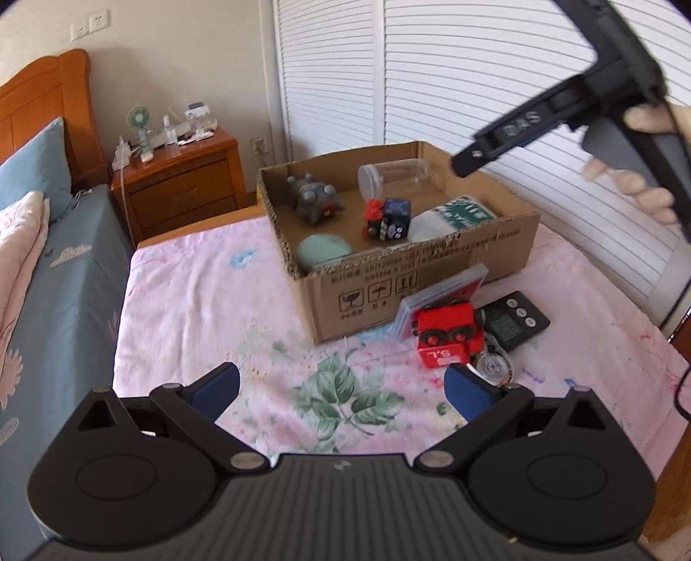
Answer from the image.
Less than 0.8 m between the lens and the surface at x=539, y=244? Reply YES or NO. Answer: YES
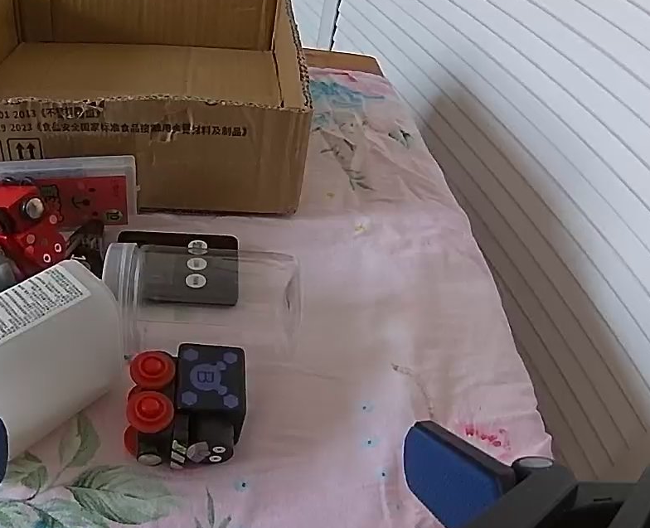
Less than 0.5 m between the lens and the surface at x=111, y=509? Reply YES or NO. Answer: YES
